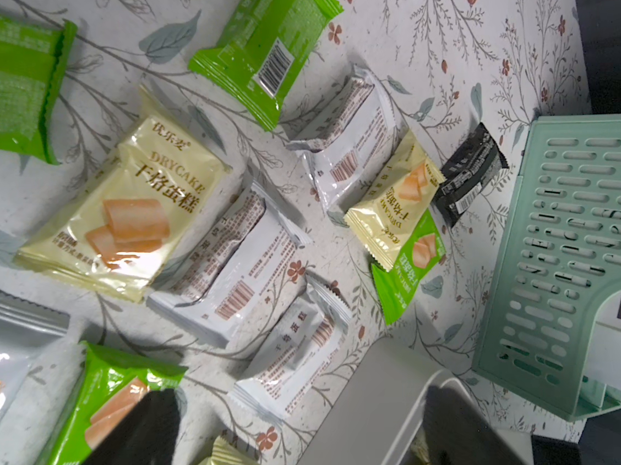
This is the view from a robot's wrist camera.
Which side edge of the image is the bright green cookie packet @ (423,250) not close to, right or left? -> left
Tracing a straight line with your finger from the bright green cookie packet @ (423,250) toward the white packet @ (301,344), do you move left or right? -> left
